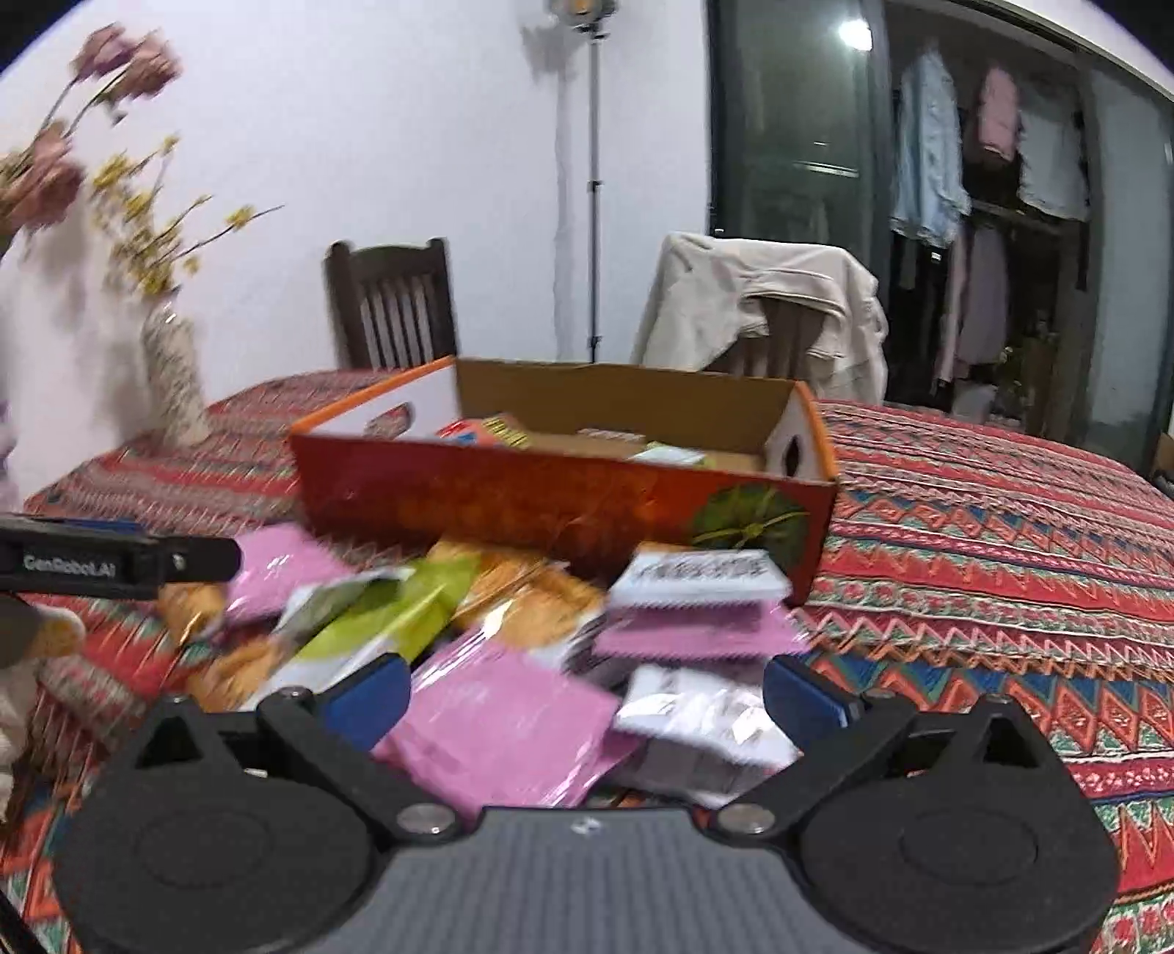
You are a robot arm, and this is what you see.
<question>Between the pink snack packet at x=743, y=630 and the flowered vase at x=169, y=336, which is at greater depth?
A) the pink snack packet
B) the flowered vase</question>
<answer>B) the flowered vase</answer>
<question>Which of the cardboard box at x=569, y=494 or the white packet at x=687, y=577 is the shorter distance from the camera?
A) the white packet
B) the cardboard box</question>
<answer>A) the white packet</answer>
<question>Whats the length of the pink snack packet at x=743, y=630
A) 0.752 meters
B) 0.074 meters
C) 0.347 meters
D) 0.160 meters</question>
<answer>B) 0.074 meters</answer>
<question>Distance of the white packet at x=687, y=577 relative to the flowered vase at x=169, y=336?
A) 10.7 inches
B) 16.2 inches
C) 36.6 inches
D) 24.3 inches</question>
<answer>D) 24.3 inches</answer>
